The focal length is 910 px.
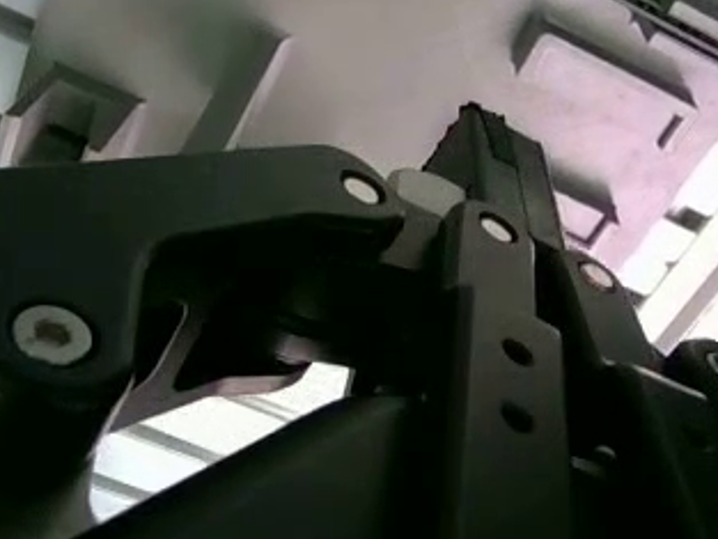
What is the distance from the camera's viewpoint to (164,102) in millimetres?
308

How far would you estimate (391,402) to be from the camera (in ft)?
0.30

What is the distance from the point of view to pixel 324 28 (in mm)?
286

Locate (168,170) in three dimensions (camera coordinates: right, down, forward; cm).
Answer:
(-2.1, -1.1, 10.3)

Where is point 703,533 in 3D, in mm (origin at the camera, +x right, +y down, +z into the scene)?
(30, 23, 80)

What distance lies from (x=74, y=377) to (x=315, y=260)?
1.68 inches

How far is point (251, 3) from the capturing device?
285mm

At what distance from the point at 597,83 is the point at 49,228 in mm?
222

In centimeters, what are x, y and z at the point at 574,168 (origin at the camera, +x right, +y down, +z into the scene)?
(7.4, -3.4, 30.5)

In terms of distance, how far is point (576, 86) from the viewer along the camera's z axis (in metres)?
0.28

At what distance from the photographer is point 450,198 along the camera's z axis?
0.14m

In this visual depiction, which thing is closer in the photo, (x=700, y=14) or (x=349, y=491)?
(x=349, y=491)

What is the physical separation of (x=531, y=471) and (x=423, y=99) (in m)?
0.23

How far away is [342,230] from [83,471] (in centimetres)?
4.3

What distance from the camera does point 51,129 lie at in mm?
304

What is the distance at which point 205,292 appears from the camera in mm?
104

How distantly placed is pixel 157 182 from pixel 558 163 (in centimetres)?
22.5

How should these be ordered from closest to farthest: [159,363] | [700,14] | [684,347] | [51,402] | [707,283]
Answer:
[51,402]
[159,363]
[684,347]
[700,14]
[707,283]

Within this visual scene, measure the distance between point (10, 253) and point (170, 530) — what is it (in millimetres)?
30

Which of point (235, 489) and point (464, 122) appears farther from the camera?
point (464, 122)

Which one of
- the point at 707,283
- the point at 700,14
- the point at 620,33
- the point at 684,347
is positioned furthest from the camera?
the point at 707,283

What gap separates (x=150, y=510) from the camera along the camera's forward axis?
0.232 feet
